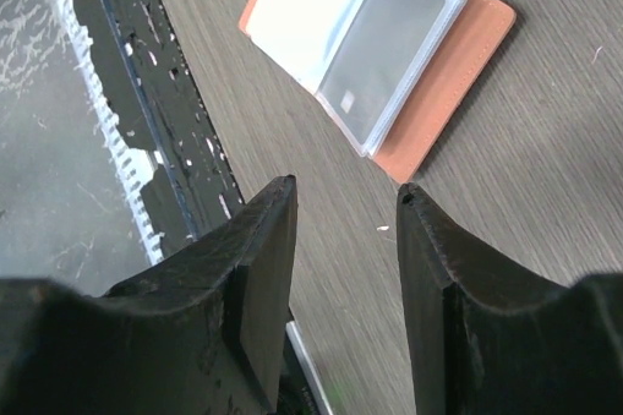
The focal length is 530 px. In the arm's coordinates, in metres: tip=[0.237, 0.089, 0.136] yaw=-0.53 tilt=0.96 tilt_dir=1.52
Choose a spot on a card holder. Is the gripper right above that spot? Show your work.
Card holder: at (485, 20)
Spot straight below the gripper: (495, 153)
Gap right in the picture ≈ 0.000 m
Gap up in the picture ≈ 0.063 m
Picture right, in the arm's axes = (cos(yaw), sin(yaw)) = (cos(-0.53), sin(-0.53)) = (0.863, -0.506)
Picture up, in the arm's axes = (-sin(yaw), cos(yaw)) = (0.506, 0.863)
Move = gap right * picture right + gap up * picture up = 0.000 * (0.863, -0.506) + 0.063 * (0.506, 0.863) = (0.032, 0.054) m
Target = tip + move = (0.237, 0.089) + (0.032, 0.054) = (0.269, 0.143) m
Distance to move = sqrt(0.032^2 + 0.054^2) = 0.063 m
Lined up (within 0.02 m)? 0.063 >= 0.02, so no
